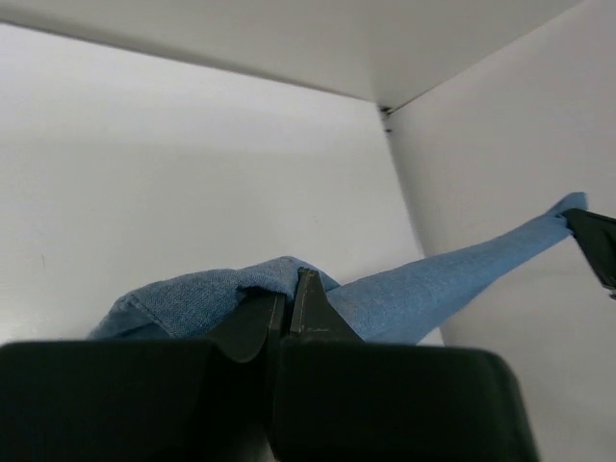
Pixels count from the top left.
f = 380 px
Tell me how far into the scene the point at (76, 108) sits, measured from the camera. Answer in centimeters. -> Roughly 50.0 centimeters.
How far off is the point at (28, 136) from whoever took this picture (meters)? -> Roughly 0.457 meters.
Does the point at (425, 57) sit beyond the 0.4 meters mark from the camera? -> Yes.
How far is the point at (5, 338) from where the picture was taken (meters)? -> Roughly 0.396 meters.
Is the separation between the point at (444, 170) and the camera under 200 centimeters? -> Yes.
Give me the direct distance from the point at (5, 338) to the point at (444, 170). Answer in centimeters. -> Roughly 86.9 centimeters.
